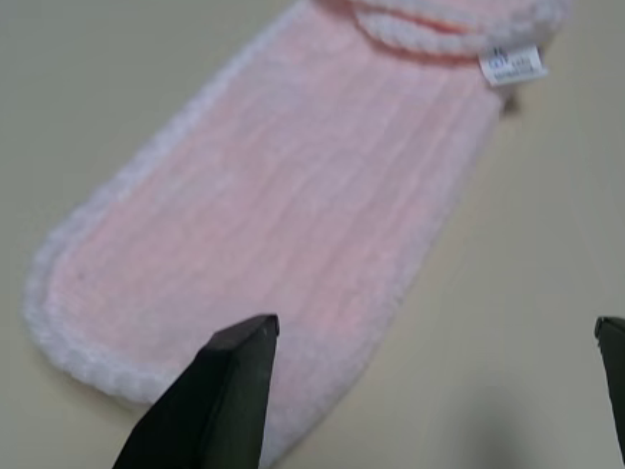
the small white tag length estimate (centimeters)	2.9
